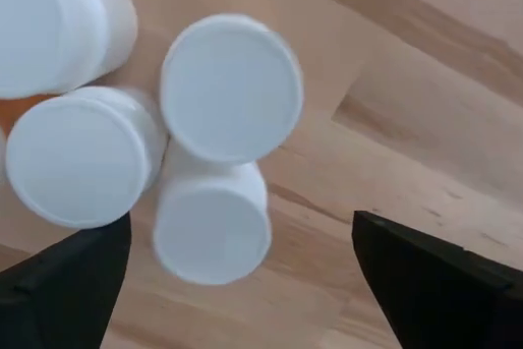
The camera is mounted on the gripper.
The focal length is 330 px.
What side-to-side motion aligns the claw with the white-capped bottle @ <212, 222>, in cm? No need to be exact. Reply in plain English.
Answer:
1 cm left or so.
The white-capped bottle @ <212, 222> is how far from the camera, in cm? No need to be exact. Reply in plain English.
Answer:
I'd say 9 cm.
